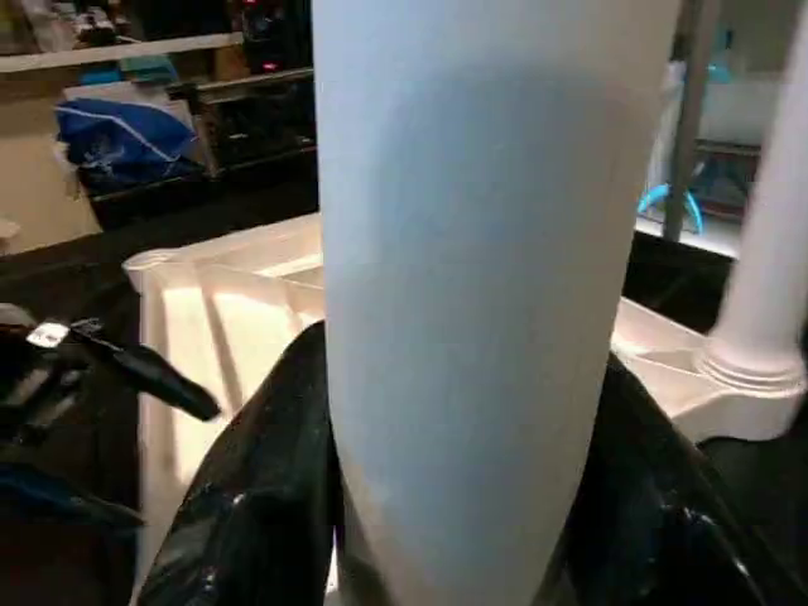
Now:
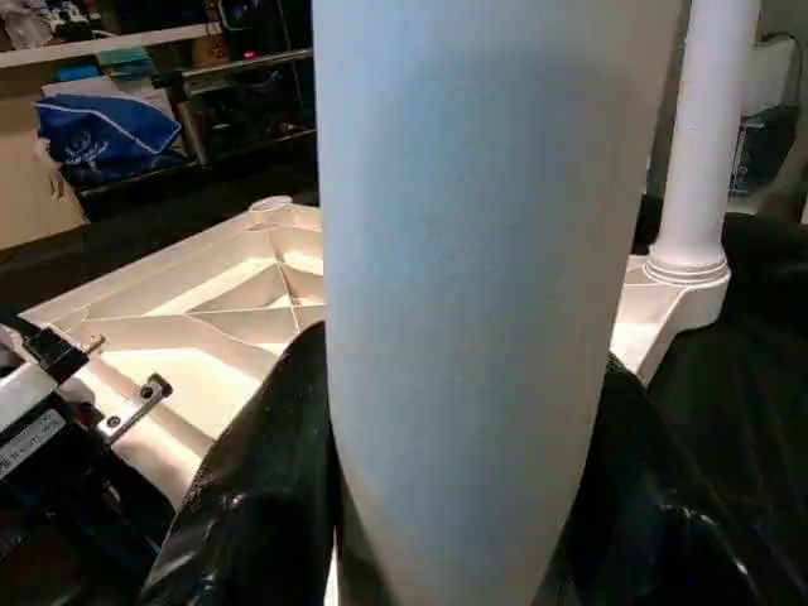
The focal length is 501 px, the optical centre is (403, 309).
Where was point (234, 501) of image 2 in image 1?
on the gripper
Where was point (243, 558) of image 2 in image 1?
on the gripper
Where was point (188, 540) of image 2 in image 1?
on the gripper
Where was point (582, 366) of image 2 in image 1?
on the gripper
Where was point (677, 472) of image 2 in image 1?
on the gripper
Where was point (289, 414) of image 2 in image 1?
on the gripper
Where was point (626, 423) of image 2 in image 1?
on the gripper
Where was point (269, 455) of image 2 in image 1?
on the gripper
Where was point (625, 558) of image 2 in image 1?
on the gripper
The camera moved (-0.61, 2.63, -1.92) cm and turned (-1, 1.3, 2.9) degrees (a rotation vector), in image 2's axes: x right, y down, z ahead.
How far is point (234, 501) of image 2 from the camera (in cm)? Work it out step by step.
Match in image 1: it moves with the camera, so can't triangulate
Estimated depth ≈ 5.4 cm
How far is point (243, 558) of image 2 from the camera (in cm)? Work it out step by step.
Match in image 1: it moves with the camera, so can't triangulate
Estimated depth ≈ 5.0 cm
